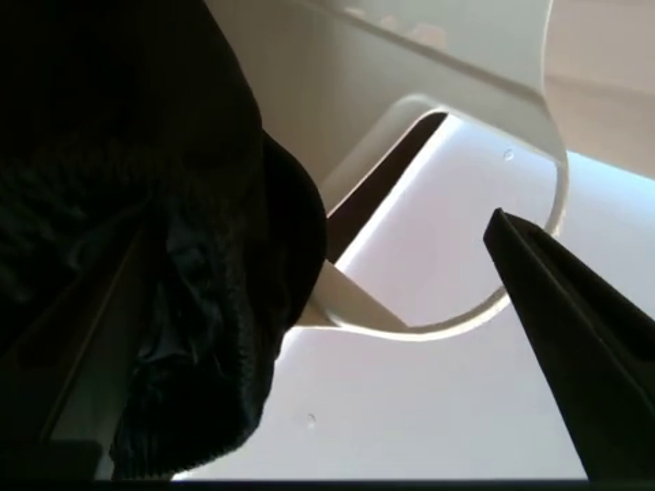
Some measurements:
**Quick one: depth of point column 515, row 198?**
approx. 0.538 m

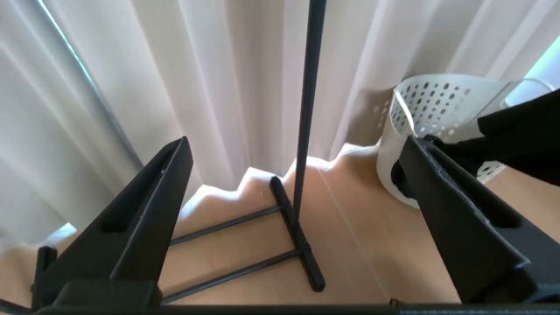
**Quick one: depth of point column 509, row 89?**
approx. 0.893 m

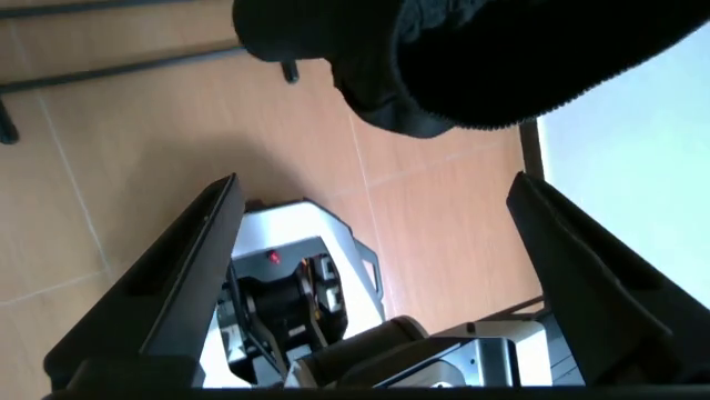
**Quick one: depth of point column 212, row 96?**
approx. 1.109 m

